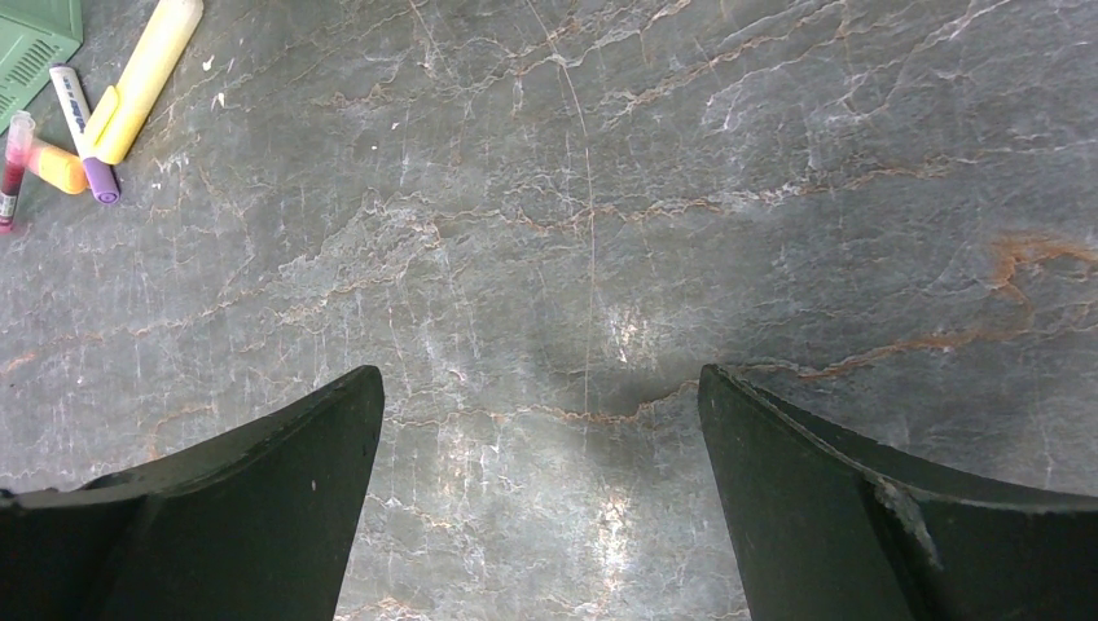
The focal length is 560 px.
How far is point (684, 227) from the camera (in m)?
0.159
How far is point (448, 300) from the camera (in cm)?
20.3
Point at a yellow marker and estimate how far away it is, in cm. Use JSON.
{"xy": [55, 164], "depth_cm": 35.3}
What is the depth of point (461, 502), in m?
0.197
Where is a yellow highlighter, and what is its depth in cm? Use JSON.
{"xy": [123, 109], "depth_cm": 31.5}
